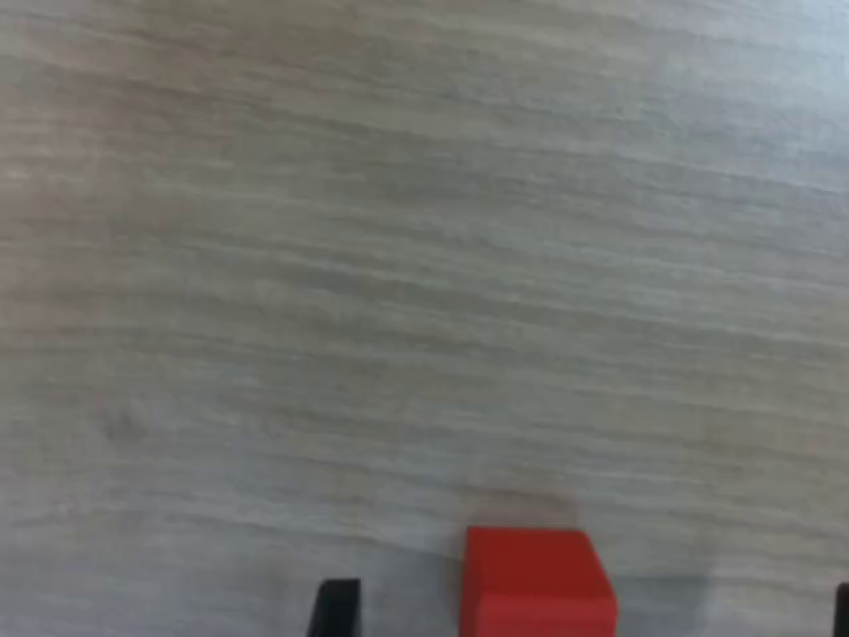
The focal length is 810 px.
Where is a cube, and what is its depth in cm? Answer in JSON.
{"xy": [535, 583], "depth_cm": 14.8}
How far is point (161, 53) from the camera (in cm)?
14.2
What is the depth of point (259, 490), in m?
0.163
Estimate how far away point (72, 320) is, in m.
0.153
